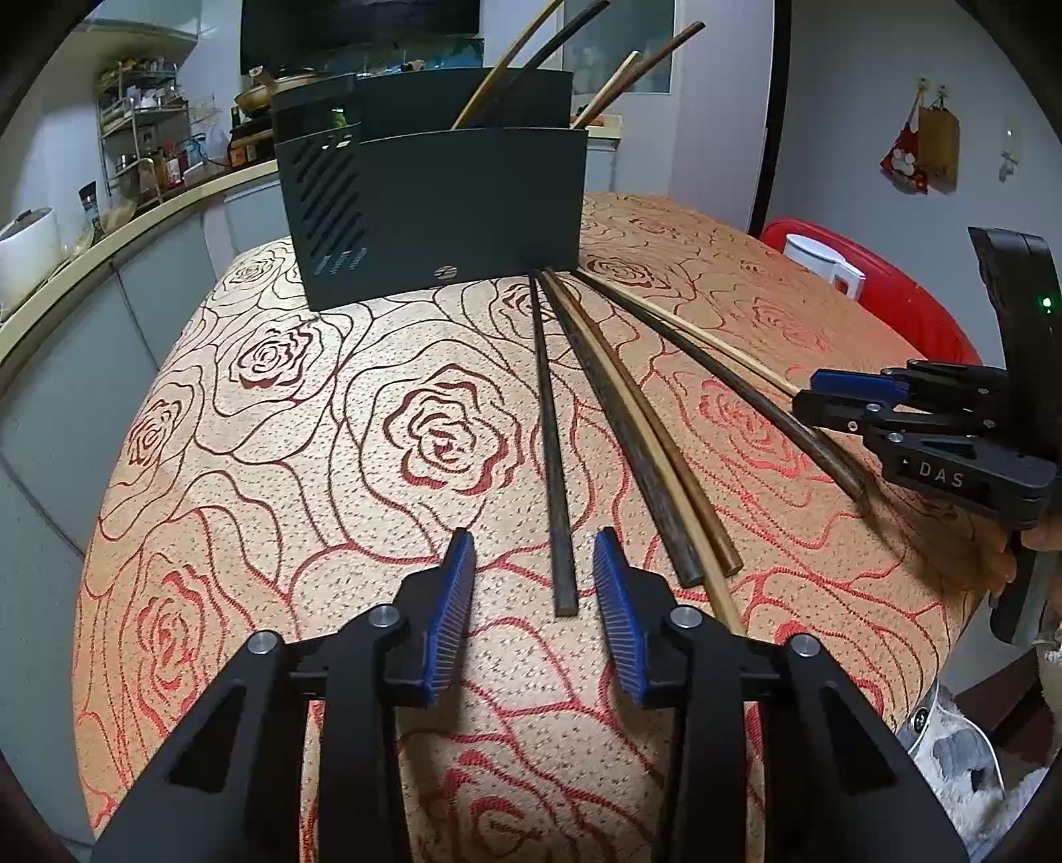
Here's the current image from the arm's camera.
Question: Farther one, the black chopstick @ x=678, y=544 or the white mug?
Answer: white mug

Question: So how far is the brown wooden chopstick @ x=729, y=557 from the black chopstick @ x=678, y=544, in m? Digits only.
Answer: 0.019

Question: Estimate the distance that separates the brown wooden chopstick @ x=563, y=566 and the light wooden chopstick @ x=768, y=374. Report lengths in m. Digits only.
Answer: 0.171

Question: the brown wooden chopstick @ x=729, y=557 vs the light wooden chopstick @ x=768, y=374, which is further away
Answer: light wooden chopstick

